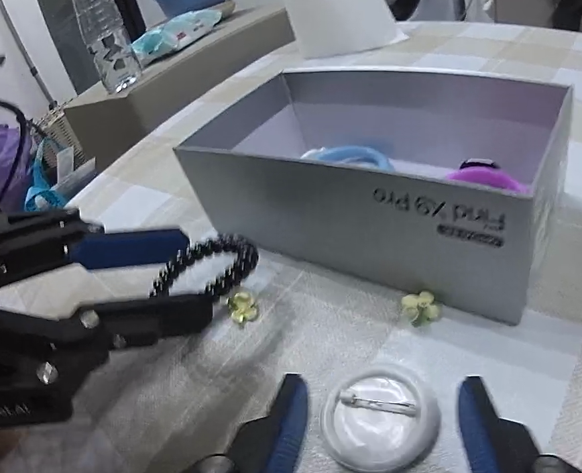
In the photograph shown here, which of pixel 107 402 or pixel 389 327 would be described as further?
pixel 107 402

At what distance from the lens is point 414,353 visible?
0.491ft

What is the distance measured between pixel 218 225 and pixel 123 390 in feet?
0.357

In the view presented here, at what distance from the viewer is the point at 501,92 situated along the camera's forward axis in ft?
0.578

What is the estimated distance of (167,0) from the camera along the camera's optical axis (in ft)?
2.271

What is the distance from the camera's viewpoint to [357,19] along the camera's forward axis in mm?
442

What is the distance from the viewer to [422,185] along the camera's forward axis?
127mm

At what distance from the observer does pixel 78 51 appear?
1.872 meters

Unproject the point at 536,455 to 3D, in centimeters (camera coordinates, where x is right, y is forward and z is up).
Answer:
(5.0, 6.7, -4.6)

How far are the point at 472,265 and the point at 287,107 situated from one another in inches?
7.17

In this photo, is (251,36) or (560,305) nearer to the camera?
(560,305)

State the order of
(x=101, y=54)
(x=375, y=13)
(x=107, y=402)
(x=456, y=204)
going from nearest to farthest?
(x=456, y=204), (x=107, y=402), (x=375, y=13), (x=101, y=54)

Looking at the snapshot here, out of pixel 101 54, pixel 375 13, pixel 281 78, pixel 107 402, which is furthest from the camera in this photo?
pixel 101 54

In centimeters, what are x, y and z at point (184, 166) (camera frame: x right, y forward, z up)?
(-5.9, 22.1, 3.8)

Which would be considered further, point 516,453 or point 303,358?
point 303,358

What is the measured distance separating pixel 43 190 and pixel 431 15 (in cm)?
130.6

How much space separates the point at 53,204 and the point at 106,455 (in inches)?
13.59

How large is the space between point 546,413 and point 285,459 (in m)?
0.093

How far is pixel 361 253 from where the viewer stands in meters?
0.174

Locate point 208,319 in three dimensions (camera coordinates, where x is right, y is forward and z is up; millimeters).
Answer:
(-33, 158, -32)

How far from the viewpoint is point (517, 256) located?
120 millimetres

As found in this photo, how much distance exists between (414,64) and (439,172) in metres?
0.212

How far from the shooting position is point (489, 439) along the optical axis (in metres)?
0.075
